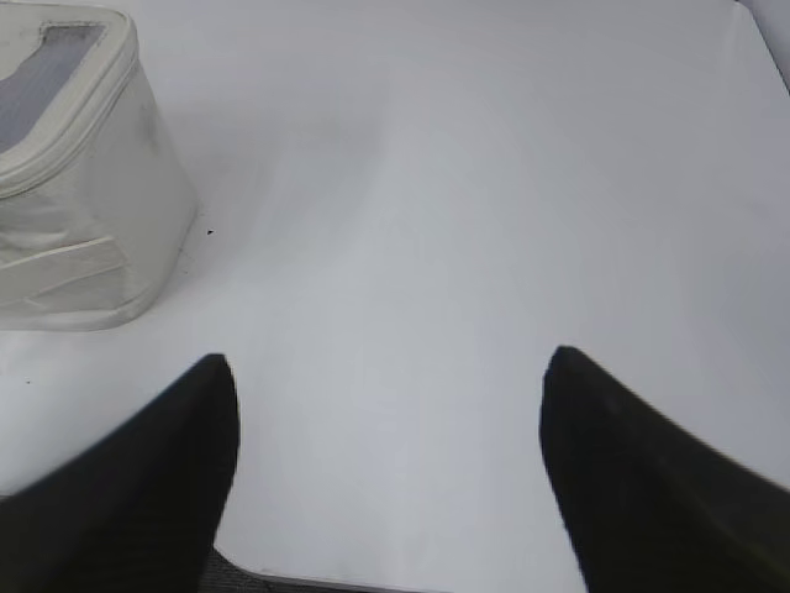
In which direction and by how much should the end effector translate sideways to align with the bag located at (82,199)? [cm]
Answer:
16.1 centimeters to the left
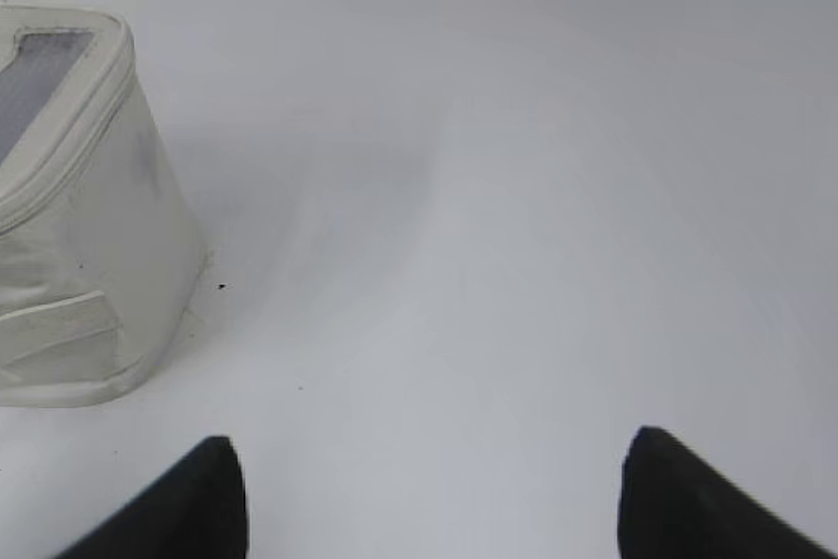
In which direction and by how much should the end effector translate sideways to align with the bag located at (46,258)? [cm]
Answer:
16.2 centimeters to the left
